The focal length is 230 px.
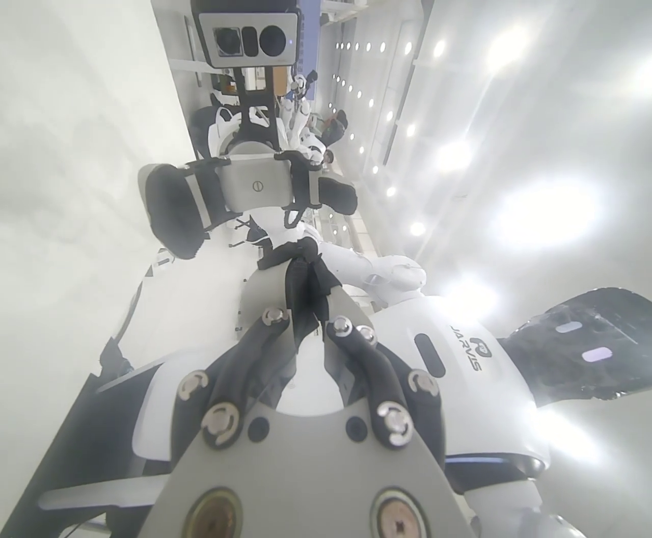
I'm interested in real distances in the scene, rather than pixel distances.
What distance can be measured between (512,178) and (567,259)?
4.548ft

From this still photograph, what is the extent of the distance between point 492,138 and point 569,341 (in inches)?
184.71

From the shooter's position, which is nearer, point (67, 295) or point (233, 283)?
point (67, 295)

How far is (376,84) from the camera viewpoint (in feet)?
19.368

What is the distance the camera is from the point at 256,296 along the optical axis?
10.3 cm

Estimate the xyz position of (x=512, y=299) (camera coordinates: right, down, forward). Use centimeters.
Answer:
(319.3, 51.4, 365.0)

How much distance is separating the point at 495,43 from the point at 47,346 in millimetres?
5776

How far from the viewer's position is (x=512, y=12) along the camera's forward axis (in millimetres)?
3322

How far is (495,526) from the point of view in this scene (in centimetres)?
29.1

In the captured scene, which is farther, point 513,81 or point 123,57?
point 513,81

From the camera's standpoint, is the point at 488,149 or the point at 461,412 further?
the point at 488,149

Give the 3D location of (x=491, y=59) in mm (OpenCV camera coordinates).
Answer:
(2828, -3297, 3610)

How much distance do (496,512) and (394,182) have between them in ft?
20.988

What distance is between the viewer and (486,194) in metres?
3.858

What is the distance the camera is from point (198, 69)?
169.5cm

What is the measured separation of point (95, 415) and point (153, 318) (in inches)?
47.87

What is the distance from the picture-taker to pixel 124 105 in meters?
0.359

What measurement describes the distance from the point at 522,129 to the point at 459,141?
1.007 meters

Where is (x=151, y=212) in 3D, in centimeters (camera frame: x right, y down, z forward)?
(-9.1, -3.1, 12.7)

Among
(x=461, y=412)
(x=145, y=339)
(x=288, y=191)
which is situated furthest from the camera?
(x=145, y=339)

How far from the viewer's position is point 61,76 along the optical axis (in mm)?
261

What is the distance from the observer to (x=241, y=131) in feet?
0.749

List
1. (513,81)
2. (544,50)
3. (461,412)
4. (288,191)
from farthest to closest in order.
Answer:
(513,81)
(544,50)
(461,412)
(288,191)
